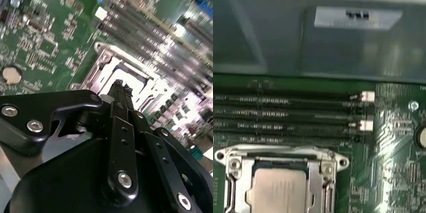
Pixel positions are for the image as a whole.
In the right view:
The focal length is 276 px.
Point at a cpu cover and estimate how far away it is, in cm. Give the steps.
Pixel: (234, 193)
Endpoints: (224, 193), (334, 200)
Size in the image = sqrt((334 - 224)**2 + (200 - 193)**2) = 110 px
Actual size ~ 8.3 cm
Distance = focal length * actual size / size in the image = 276 * 8.3 / 110 = 20.8 cm
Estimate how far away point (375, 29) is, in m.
0.110
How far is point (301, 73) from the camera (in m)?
0.203
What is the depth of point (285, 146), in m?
0.209
